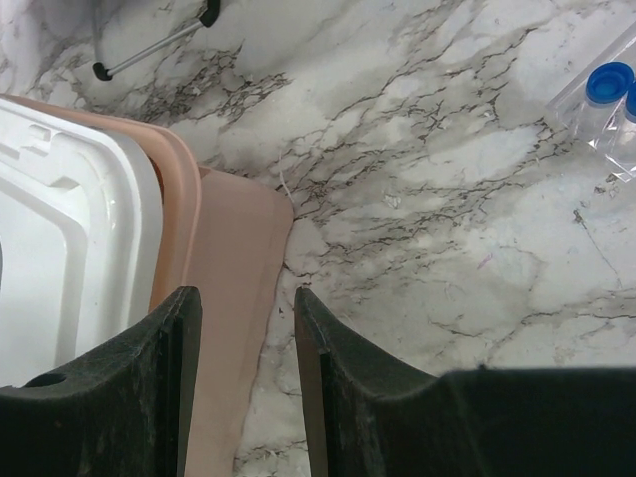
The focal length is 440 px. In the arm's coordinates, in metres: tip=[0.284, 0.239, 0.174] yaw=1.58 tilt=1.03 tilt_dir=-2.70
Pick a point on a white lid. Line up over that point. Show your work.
White lid: at (39, 175)
Spot straight below the gripper: (395, 275)
Error right in the picture ≈ -0.101 m
Error up in the picture ≈ 0.051 m
Picture right, in the arm's axes = (cos(yaw), sin(yaw)) = (cos(1.58), sin(1.58)) = (-0.009, 1.000)
Picture up, in the arm's axes = (-sin(yaw), cos(yaw)) = (-1.000, -0.009)
Move = error right · picture right + error up · picture up = -0.101 · (-0.009, 1.000) + 0.051 · (-1.000, -0.009) = (-0.050, -0.101) m
Goal = tip + move = (0.284, 0.239) + (-0.050, -0.101) = (0.234, 0.138) m
Distance to move = √((-0.050)² + (-0.101)²) = 0.113 m
Lined up to begin with (within 0.02 m)? 0.113 ≥ 0.02, so no
